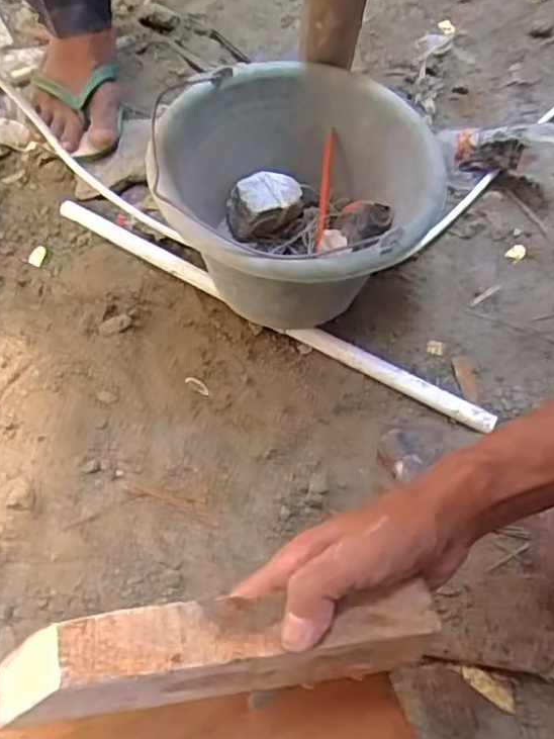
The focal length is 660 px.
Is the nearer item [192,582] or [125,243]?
[192,582]

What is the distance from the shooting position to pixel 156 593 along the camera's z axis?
0.576 metres

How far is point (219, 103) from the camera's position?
24.45 inches

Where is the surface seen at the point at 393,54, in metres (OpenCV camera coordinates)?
(0.152, -0.412, 0.841)

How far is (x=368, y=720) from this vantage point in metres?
0.420

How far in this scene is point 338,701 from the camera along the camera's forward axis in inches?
16.68

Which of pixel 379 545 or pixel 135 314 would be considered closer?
pixel 379 545

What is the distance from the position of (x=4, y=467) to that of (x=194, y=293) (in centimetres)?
25.8

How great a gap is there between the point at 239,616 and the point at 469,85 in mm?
749

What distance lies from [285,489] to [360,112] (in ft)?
1.216

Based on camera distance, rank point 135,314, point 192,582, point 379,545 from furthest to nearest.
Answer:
1. point 135,314
2. point 192,582
3. point 379,545

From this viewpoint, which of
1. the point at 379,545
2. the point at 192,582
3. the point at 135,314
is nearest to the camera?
the point at 379,545

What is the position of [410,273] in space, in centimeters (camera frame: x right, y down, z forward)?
(14.7, -10.6, 71.5)

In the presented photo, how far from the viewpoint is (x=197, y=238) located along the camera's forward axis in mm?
510

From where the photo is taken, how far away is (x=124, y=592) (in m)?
0.577

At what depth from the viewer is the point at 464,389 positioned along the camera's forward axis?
2.147 feet

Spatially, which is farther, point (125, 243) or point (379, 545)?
point (125, 243)

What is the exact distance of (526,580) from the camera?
555 millimetres

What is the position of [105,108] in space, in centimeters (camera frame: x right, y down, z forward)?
(-20.3, -31.1, 77.1)

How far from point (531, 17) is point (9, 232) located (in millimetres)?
739

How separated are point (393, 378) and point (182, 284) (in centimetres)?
25.0

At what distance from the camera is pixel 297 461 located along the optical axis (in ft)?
2.071

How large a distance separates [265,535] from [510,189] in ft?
1.576
